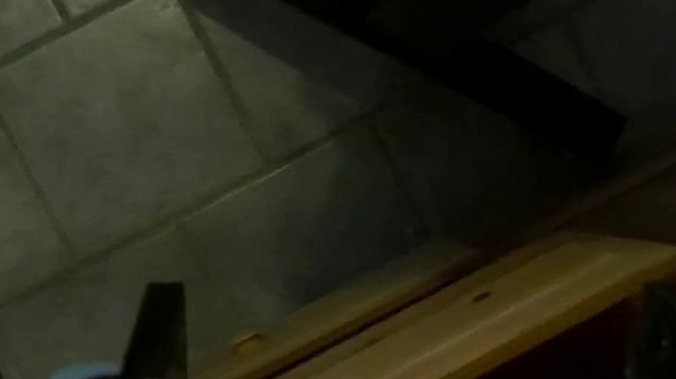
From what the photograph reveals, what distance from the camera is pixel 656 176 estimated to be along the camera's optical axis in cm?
103.4

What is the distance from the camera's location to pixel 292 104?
3.970 feet

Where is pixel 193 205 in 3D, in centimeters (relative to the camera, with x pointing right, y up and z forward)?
(-21.1, -2.3, 119.9)

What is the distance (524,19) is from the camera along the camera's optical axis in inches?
47.09

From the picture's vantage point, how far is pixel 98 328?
3.891 feet

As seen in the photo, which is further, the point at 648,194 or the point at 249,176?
the point at 249,176

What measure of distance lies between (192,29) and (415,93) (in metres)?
0.34

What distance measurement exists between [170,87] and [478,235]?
0.49 m

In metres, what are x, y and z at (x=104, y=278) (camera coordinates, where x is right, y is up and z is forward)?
(-0.340, -0.130, 1.188)

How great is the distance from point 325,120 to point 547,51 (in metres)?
0.32

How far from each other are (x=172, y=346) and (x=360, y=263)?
1087 millimetres

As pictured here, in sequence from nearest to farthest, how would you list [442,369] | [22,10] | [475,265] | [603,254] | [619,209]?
1. [442,369]
2. [603,254]
3. [475,265]
4. [619,209]
5. [22,10]

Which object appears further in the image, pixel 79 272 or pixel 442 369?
pixel 79 272

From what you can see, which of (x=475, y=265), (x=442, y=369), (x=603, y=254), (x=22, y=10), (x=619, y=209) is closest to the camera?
(x=442, y=369)

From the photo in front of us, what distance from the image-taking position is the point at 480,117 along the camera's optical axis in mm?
1227

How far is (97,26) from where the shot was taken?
3.888 ft

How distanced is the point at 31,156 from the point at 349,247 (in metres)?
0.48

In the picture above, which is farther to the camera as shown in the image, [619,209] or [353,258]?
[353,258]

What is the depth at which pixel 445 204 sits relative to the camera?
1.22 metres

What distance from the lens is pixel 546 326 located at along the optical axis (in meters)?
0.45

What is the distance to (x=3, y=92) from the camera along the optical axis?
1.17m

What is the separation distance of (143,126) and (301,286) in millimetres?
326

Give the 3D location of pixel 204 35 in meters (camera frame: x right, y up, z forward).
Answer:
(-0.194, 0.222, 1.199)
